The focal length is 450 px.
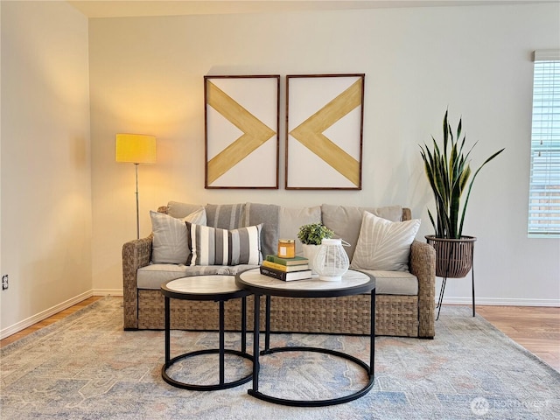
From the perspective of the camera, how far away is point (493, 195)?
151 inches

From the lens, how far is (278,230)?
3.58 meters

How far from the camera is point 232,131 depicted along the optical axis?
400cm

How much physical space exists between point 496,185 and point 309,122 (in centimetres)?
168

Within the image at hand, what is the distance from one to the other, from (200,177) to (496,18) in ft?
9.38

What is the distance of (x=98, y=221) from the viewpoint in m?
4.15

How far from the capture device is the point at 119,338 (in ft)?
9.70

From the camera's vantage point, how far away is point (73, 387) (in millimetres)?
2221

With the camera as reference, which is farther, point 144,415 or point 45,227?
point 45,227

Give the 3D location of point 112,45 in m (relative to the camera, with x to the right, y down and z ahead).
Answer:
(-1.51, -1.49, 4.07)

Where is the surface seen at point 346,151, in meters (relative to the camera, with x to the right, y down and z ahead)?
(0.57, -0.50, 3.92)

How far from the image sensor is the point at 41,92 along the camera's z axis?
3400mm

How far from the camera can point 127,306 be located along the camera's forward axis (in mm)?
3119

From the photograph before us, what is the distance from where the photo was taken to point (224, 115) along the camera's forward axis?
3990mm

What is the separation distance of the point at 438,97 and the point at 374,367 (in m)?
2.48

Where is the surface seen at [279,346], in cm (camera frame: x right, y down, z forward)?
(0, 86, 284)

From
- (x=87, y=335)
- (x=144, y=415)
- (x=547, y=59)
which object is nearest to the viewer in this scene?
(x=144, y=415)

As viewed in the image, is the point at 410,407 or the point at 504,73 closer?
the point at 410,407

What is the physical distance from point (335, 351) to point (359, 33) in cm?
267

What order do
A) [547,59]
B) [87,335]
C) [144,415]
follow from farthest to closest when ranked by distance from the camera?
[547,59], [87,335], [144,415]

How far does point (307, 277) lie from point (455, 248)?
159cm

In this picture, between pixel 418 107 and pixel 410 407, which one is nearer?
pixel 410 407

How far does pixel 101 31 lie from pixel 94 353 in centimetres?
288
